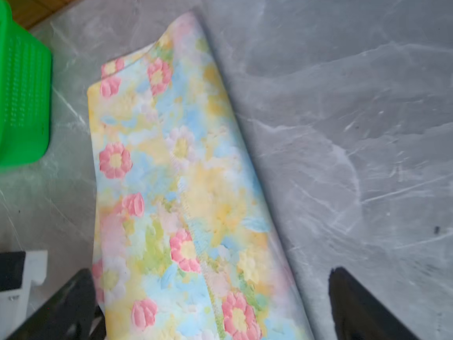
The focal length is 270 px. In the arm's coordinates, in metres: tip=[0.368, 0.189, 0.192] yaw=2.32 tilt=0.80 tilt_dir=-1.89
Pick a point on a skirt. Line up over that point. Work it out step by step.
Skirt: pixel (189, 187)
Spot straight below the gripper: (296, 229)
Gap right in the image ≈ -0.110 m
Gap up in the image ≈ 0.037 m
Image right, in the arm's axes = (cos(yaw), sin(yaw)) = (cos(2.32), sin(2.32)) = (-0.681, 0.732)
Image up, in the arm's axes = (-sin(yaw), cos(yaw)) = (-0.732, -0.681)
Move = gap right × image right + gap up × image up = -0.110 × (-0.681, 0.732) + 0.037 × (-0.732, -0.681) = (0.048, -0.106) m
Goal = tip + move = (0.368, 0.189) + (0.048, -0.106) = (0.416, 0.083) m
Length of the move = √(0.048² + (-0.106)²) = 0.116 m
Lined up to begin with (within 0.02 m)? 0.116 ≥ 0.02, so no
